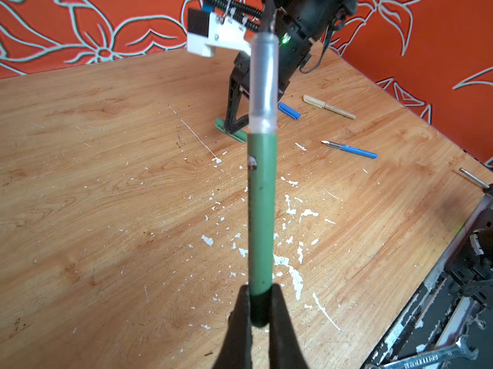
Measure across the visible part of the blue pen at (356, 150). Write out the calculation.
Real size ≈ 12.3 cm
Edge pixels: (321, 140), (377, 157)
Size in pixels = √((377 - 321)² + (157 - 140)²) = 59 px
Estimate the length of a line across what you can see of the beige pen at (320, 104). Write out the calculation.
Real size ≈ 13.7 cm
Edge pixels: (303, 97), (354, 118)
Size in pixels = √((354 - 303)² + (118 - 97)²) = 55 px
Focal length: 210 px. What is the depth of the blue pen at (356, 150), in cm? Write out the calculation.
Depth = focal length × real size / size in pixels = 210 × 12.3 / 59 = 43.8 cm
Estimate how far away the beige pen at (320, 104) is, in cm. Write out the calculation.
Depth = focal length × real size / size in pixels = 210 × 13.7 / 55 = 52.3 cm
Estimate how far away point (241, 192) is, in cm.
35.9
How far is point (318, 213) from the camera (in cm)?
35.9
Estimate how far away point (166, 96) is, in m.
0.457
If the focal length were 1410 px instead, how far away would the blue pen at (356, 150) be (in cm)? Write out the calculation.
Depth = focal length × real size / size in pixels = 1410 × 12.3 / 59 = 293.9 cm
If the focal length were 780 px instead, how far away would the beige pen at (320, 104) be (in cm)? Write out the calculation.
Depth = focal length × real size / size in pixels = 780 × 13.7 / 55 = 194.3 cm
